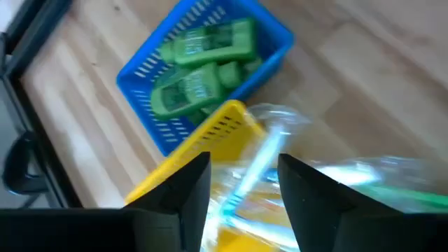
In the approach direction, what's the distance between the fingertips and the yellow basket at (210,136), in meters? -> I'd say 0.094 meters.
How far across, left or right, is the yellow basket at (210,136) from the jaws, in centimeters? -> 2.4 centimeters left, approximately.
